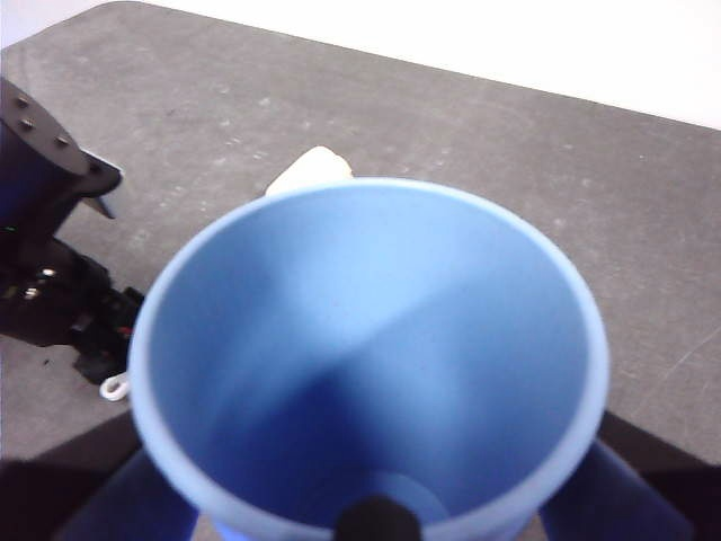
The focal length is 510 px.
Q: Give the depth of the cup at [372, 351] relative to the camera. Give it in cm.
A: 13.0
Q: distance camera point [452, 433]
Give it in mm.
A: 130
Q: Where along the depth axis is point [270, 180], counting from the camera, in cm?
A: 57.5
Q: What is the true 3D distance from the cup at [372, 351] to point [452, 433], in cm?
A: 2.9
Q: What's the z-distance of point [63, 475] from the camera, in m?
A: 0.066
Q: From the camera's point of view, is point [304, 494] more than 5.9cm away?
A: Yes.
